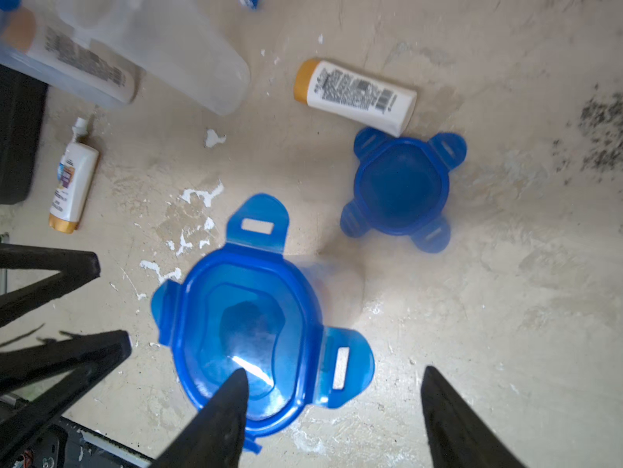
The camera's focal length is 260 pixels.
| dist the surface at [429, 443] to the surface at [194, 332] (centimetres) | 12 |
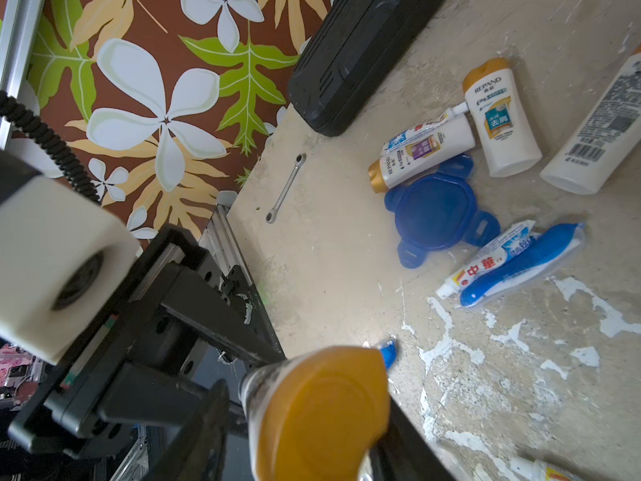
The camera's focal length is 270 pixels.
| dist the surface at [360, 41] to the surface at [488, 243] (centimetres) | 29 |
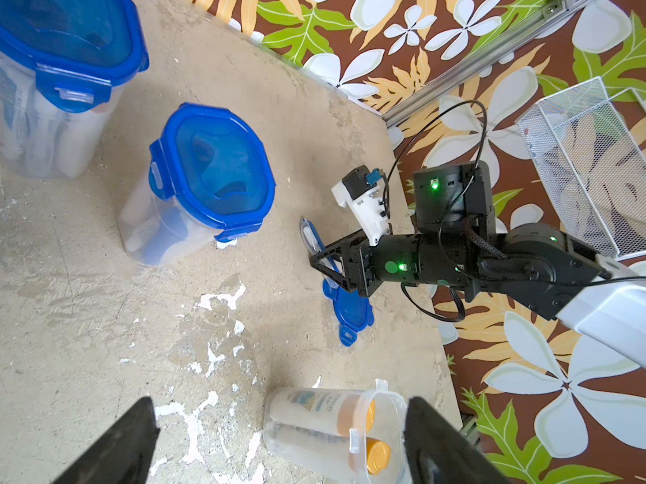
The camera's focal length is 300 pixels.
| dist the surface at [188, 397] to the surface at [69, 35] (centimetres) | 28 |
